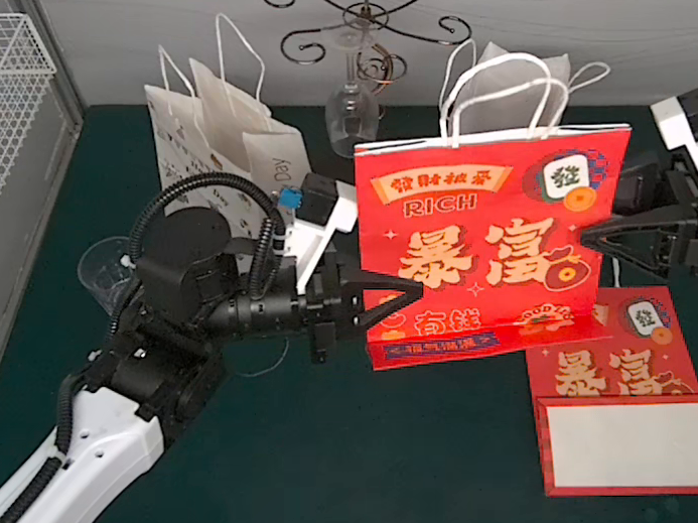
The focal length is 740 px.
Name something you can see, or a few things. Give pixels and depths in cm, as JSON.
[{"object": "black metal cup tree", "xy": [366, 23], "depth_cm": 88.9}]
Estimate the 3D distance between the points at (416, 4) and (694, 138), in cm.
45.3
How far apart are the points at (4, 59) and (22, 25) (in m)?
0.06
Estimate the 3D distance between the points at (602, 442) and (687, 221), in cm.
41.4
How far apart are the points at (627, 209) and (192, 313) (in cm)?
38.5
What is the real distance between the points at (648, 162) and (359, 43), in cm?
37.8
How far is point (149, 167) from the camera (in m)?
0.98
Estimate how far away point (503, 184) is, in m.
0.58
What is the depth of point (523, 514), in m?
0.83
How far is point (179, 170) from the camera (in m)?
0.96
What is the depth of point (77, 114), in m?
1.24
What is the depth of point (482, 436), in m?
0.88
